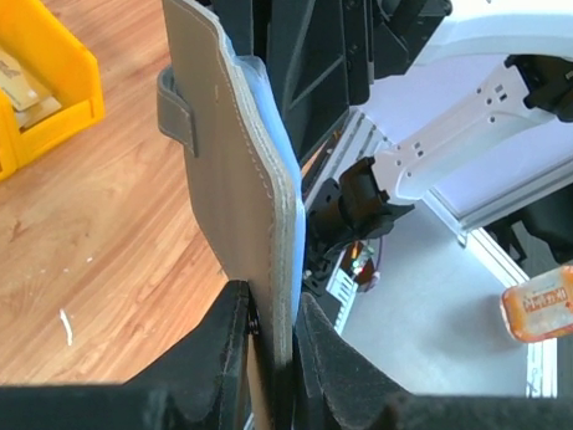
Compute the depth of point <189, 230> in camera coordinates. ~61.3cm
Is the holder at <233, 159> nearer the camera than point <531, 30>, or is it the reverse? the holder at <233, 159>
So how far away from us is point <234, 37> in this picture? ~18.8cm
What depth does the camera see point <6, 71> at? ~53.8cm
